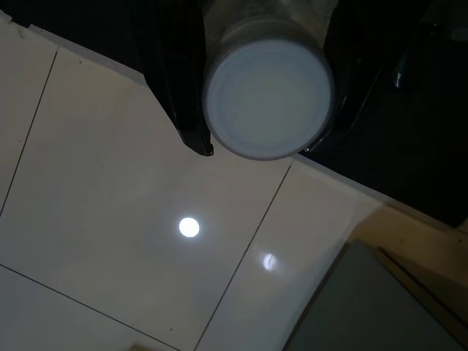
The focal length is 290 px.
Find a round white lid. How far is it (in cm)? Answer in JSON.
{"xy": [267, 102], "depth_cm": 7.2}
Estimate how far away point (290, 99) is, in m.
0.072
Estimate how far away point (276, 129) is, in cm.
7.6
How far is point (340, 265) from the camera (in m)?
0.673
